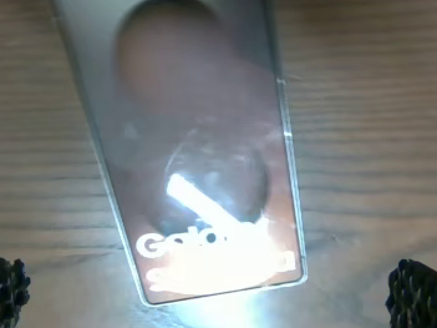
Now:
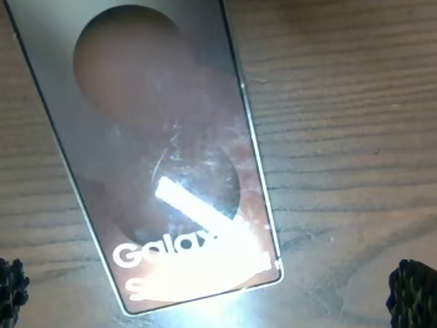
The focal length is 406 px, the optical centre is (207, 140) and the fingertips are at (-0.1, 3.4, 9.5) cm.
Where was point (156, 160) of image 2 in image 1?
[187, 152]
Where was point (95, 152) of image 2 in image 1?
[126, 140]
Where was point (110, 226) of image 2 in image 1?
[136, 215]
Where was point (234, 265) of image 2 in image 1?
[256, 262]
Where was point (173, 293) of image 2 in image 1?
[194, 286]
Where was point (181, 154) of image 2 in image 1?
[213, 147]
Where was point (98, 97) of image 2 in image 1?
[135, 84]
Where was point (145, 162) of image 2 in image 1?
[175, 153]
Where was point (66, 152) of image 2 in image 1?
[98, 138]
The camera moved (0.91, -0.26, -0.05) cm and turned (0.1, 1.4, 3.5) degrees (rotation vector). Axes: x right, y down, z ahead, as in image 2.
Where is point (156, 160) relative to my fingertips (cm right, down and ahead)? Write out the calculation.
Match in image 1: (187, 152)
Lens distortion: small
Without the rotation = (187, 152) rotated by (-0.1, -1.4, -3.5) degrees = (178, 154)
Shift in x = 178 - 156 = 22 px
Pixels from centre = 178 - 207 = -29 px
Depth = (focal length * move right - pixels from centre * move ahead) / shift = (406 * 0.91 - (-29) * (-0.05)) / 22 = (369.46 - 1.45) / 22 = 368.01 / 22 = 16.7 cm
Right of the camera = (x - centre x) * depth / focal length = (156 - 207) * 16.7 / 406 = -2.1 cm
Down from the camera = (y - centre y) * depth / focal length = (160 - 140) * 16.7 / 406 = 0.8 cm
Offset = (right, down, depth) - fingertips = (-2.1, 0.8, 16.7) - (-0.1, 3.4, 9.5) = (-2.0, -2.6, 7.2) cm
If I closed now, would that point be between the fingertips? no
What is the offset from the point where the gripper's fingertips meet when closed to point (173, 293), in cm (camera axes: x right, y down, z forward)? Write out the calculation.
Match in image 1: (194, 286)
Lens distortion: small
Without the rotation = (194, 286) rotated by (-0.1, -1.4, -3.5) degrees = (193, 288)
Shift in x = 193 - 173 = 20 px
Pixels from centre = 193 - 207 = -14 px
Depth = (focal length * move right - pixels from centre * move ahead) / shift = (406 * 0.91 - (-14) * (-0.05)) / 20 = (369.46 - 0.7) / 20 = 368.76 / 20 = 18.4 cm
Right of the camera = (x - centre x) * depth / focal length = (173 - 207) * 18.4 / 406 = -1.5 cm
Down from the camera = (y - centre y) * depth / focal length = (293 - 140) * 18.4 / 406 = 6.9 cm
Offset = (right, down, depth) - fingertips = (-1.5, 6.9, 18.4) - (-0.1, 3.4, 9.5) = (-1.4, 3.5, 8.9) cm
If I closed now, would that point be between the fingertips? no
